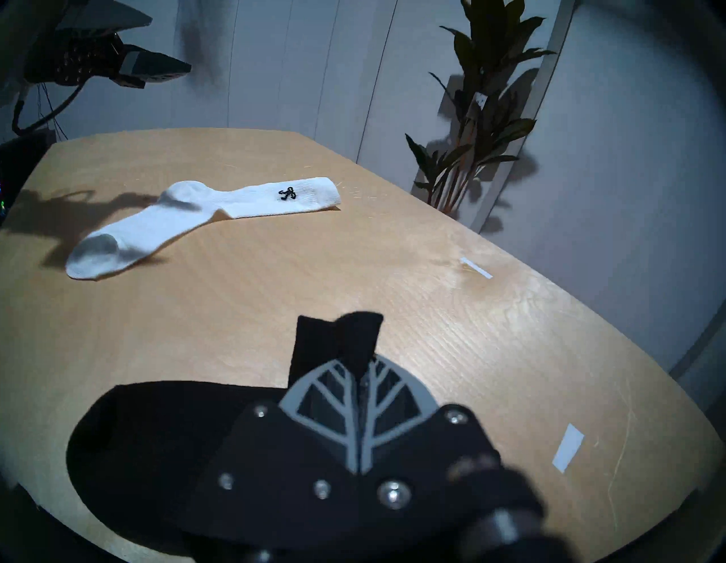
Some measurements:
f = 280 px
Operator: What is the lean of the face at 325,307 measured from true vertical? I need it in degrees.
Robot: 90
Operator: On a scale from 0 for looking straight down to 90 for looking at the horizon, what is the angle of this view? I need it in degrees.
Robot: 55
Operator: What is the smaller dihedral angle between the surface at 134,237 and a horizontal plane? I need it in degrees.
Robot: 2
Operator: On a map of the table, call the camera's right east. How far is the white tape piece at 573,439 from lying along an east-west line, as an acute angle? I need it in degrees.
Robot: 36
